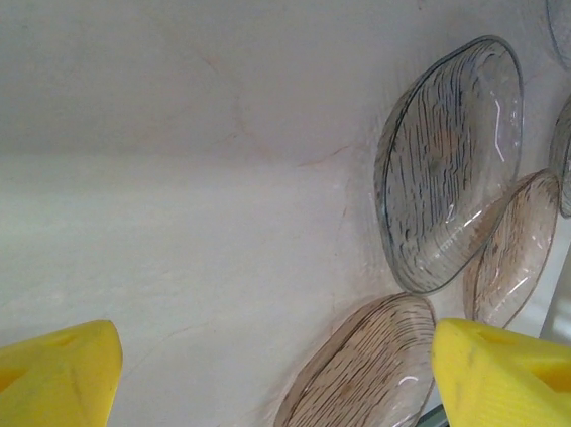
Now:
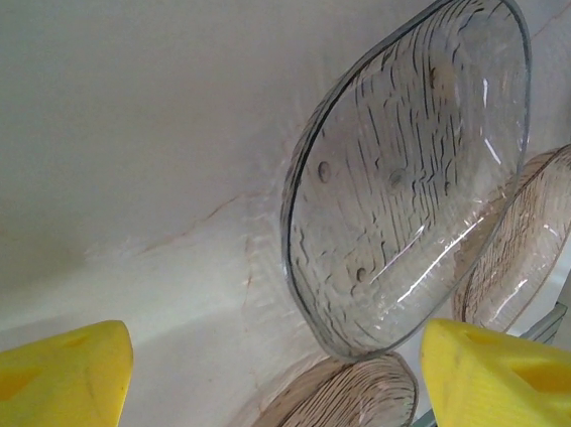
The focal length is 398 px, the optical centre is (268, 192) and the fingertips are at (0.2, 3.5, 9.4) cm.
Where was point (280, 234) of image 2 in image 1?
[373, 181]
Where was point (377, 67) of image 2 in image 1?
[432, 81]
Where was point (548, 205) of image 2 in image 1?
[533, 221]
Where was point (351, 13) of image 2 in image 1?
[422, 43]
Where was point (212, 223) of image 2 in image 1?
[334, 159]
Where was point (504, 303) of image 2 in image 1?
[500, 305]
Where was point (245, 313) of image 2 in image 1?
[337, 240]
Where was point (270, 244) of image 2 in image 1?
[362, 187]
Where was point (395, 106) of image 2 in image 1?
[439, 111]
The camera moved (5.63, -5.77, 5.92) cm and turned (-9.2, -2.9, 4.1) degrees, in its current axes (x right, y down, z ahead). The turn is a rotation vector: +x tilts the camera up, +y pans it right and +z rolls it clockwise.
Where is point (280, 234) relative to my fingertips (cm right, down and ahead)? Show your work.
In image 1: (373, 181)
Lens distortion: small
Corrected for the turn = (373, 181) rotated by (9.2, 2.9, -4.1) degrees = (394, 107)
Shift in y = 107 - 234 = -127 px
Pixels from centre = 107 - 192 = -85 px
Depth = (focal length × move down - pixels from centre × move ahead) / shift = (398 × (-5.77) - (-85) × 5.92) / (-127) = (-2296.46 - (-503.2)) / (-127) = -1793.26 / (-127) = 14.1 cm
Right of the camera = (x - centre x) × depth / focal length = (280 - 268) × 14.1 / 398 = 0.4 cm
Down from the camera = (y - centre y) × depth / focal length = (234 - 192) × 14.1 / 398 = 1.5 cm
Offset = (right, down, depth) - fingertips = (0.4, 1.5, 14.1) - (0.2, 3.5, 9.4) = (0.2, -2.0, 4.7) cm
If I closed now, would that point be between the fingertips? no
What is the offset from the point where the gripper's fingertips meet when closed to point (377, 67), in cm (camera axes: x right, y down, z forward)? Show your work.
In image 1: (432, 81)
Lens distortion: small
Corrected for the turn = (432, 81) rotated by (9.2, 2.9, -4.1) degrees = (456, -9)
Shift in x = 456 - 377 = 79 px
Pixels from centre = 456 - 268 = 188 px
Depth = (focal length × move right - pixels from centre × move ahead) / shift = (398 × 5.63 - 188 × 5.92) / 79 = (2240.74 - 1112.96) / 79 = 1127.78 / 79 = 14.3 cm
Right of the camera = (x - centre x) × depth / focal length = (377 - 268) × 14.3 / 398 = 3.9 cm
Down from the camera = (y - centre y) × depth / focal length = (67 - 192) × 14.3 / 398 = -4.5 cm
Offset = (right, down, depth) - fingertips = (3.9, -4.5, 14.3) - (0.2, 3.5, 9.4) = (3.7, -8.0, 4.9) cm
If I closed now, would that point be between the fingertips? no
